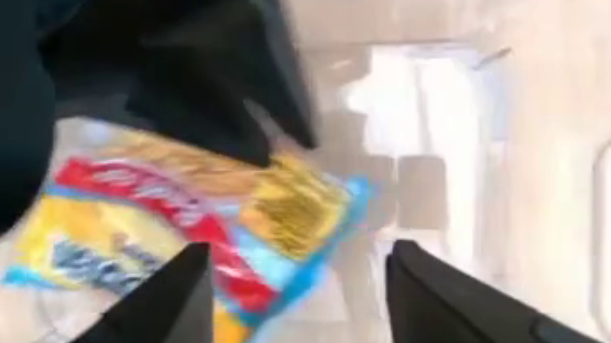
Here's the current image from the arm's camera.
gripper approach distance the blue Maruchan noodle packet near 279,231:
0.107 m
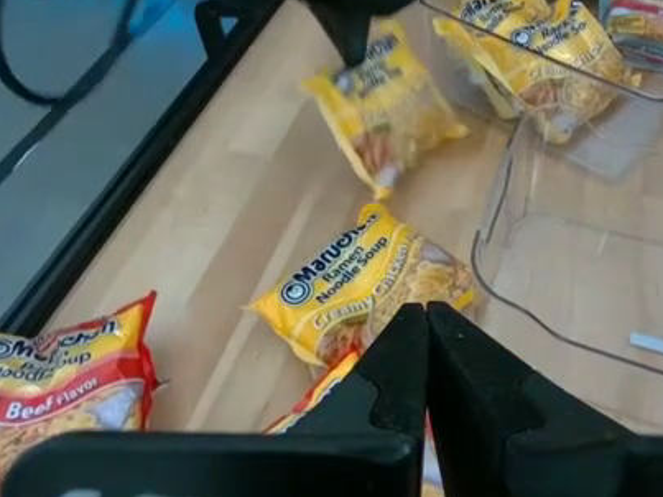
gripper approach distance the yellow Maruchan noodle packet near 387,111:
0.351 m
